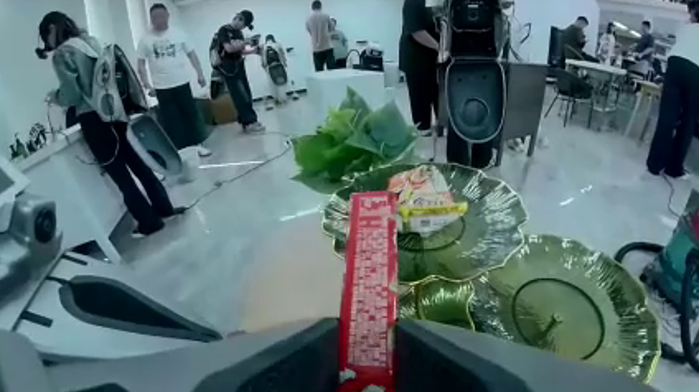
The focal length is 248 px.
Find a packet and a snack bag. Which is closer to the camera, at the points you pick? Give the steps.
Packet: pixel (369, 307), depth ≈ 11.0 cm
Snack bag: pixel (426, 202), depth ≈ 18.3 cm
Compare the depths: 11.0 < 18.3
Closer to the camera: packet
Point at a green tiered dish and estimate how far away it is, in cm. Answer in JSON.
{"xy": [498, 224], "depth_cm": 18.0}
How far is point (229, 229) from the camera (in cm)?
137.5
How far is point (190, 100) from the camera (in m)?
2.225
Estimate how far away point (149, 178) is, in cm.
133.2
